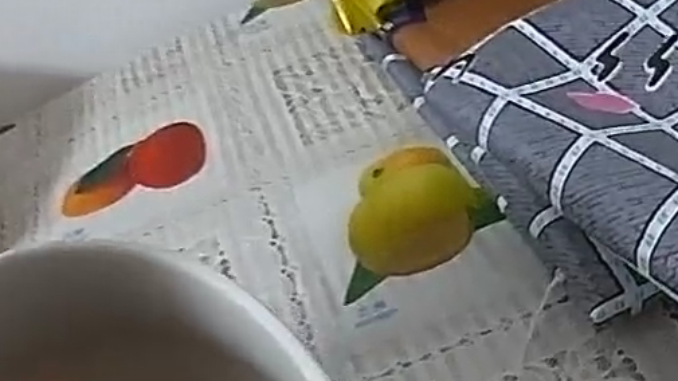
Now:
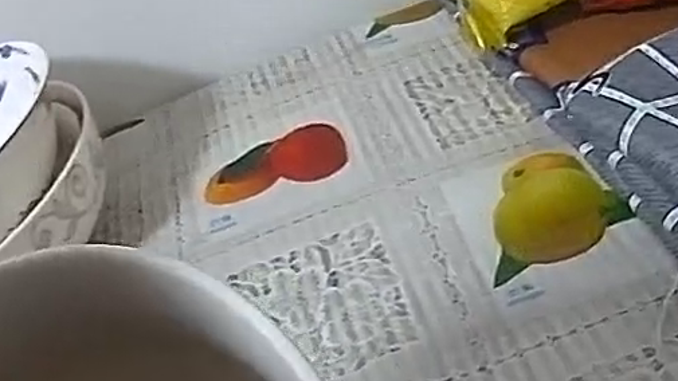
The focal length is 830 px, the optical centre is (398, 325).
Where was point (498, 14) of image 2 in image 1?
out of view
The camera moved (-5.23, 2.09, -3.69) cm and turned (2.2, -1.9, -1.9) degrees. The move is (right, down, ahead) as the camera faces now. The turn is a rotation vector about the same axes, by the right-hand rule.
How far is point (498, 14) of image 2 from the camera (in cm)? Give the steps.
In image 1: out of view, so can't triangulate
Estimated depth ≈ 43.2 cm
